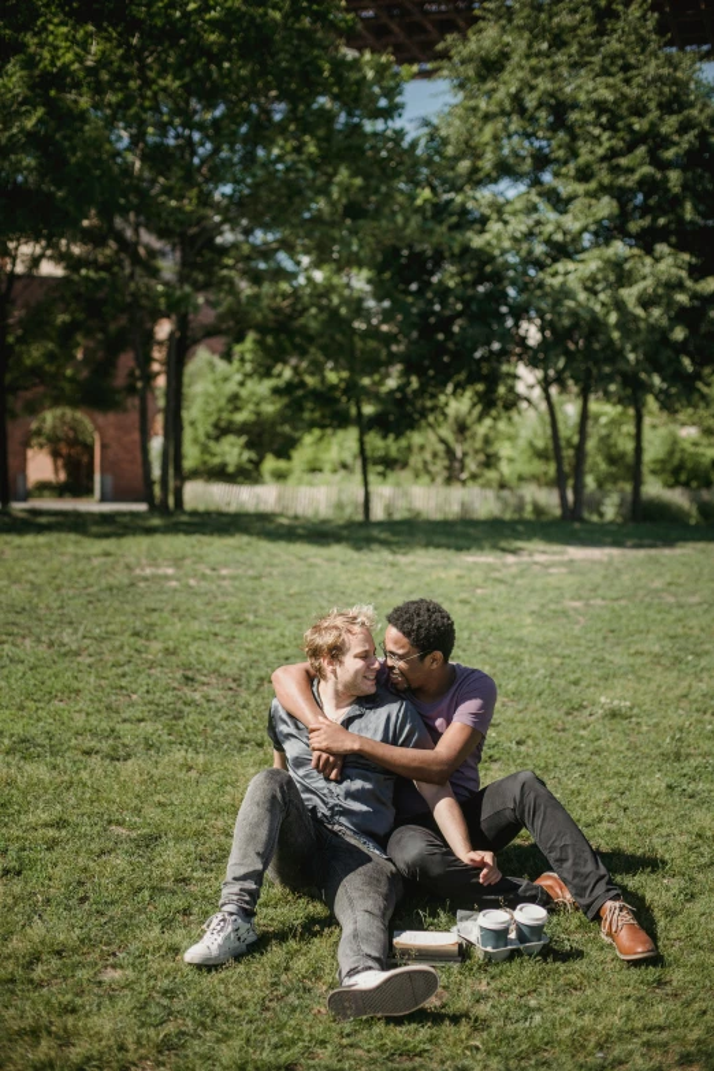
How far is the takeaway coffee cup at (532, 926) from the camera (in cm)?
362.9
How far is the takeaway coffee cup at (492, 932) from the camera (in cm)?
360.4
